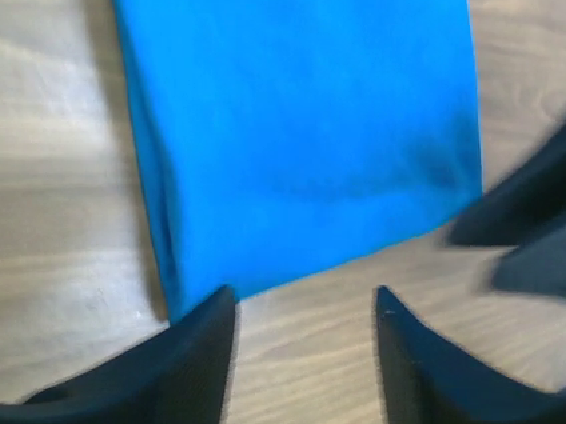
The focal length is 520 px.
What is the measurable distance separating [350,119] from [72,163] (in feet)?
0.442

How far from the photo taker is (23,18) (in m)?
0.183

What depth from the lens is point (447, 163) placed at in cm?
31.7

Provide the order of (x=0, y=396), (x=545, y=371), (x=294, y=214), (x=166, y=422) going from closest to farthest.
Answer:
1. (x=166, y=422)
2. (x=0, y=396)
3. (x=294, y=214)
4. (x=545, y=371)

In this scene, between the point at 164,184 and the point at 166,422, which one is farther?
the point at 164,184

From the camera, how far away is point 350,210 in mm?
273

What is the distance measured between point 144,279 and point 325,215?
0.300 feet

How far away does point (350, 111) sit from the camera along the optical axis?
0.267 meters

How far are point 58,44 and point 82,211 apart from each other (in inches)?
2.32

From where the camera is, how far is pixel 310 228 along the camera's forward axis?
251 mm

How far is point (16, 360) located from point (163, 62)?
0.121 m

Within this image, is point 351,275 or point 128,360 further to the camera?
point 351,275

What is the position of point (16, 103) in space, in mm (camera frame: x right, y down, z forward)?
(-89, -36, 184)

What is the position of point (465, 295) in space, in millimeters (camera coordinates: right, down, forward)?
(128, 59, 356)

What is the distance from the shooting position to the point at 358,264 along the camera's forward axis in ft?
0.948

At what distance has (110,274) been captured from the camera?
0.680ft

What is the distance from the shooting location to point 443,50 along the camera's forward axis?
0.301 m

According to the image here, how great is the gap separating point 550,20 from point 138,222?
13.94 inches

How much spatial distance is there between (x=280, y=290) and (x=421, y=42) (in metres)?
0.158

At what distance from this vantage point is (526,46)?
0.376m

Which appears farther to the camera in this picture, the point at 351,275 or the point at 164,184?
the point at 351,275

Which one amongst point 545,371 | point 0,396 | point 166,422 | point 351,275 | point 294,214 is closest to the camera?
point 166,422

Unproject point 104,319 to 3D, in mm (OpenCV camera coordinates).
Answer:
(-69, 42, 208)
